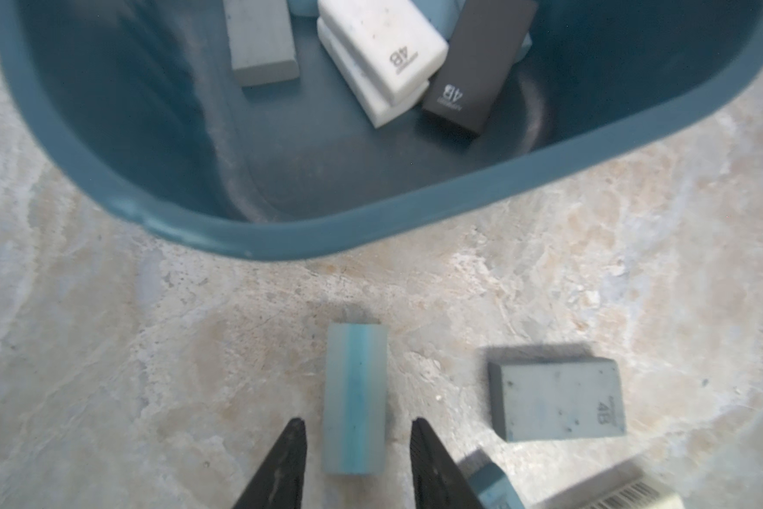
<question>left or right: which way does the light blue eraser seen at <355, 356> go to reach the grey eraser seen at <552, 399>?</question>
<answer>right</answer>
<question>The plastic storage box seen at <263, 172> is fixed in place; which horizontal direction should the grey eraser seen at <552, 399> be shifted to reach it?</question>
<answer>left</answer>
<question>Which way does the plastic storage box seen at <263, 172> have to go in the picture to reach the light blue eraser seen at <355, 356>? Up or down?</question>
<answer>down</answer>
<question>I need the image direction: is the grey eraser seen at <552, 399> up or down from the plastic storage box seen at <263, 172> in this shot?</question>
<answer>down</answer>
